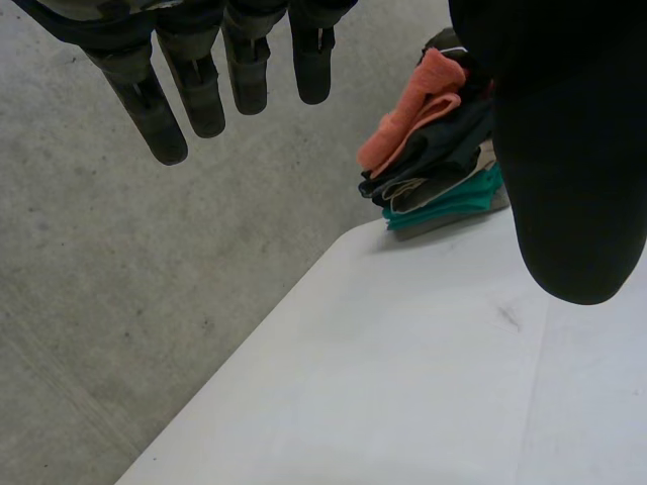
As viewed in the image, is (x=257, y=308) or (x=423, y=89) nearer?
(x=423, y=89)

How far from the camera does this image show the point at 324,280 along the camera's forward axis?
787 millimetres

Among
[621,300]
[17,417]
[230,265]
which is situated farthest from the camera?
[230,265]

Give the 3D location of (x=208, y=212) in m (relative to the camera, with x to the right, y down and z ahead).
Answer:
(-0.223, -0.064, 0.766)

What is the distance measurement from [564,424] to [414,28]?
164.6 cm

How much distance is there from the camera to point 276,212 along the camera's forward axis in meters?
0.886

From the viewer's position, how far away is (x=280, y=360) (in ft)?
1.945

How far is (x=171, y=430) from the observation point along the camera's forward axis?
0.607m

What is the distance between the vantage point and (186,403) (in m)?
0.659

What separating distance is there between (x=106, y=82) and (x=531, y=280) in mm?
725

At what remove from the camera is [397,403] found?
0.376 meters

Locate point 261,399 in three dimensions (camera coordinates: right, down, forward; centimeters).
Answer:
(-8.4, 20.5, 52.6)

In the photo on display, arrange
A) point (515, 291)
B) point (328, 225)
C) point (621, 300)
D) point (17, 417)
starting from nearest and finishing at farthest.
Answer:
point (621, 300) → point (515, 291) → point (17, 417) → point (328, 225)

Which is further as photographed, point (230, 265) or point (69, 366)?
point (230, 265)

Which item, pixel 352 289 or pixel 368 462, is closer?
pixel 368 462

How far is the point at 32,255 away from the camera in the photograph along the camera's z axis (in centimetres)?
55.7

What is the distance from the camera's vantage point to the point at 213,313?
0.730 meters

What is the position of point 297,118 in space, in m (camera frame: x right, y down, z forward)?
(-0.067, -0.319, 0.994)

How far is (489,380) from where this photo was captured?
338 mm

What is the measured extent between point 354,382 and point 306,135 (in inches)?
27.99

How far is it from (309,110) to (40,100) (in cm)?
59.7

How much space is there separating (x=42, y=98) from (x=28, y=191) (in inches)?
6.05

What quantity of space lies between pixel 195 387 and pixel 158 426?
8.2 centimetres
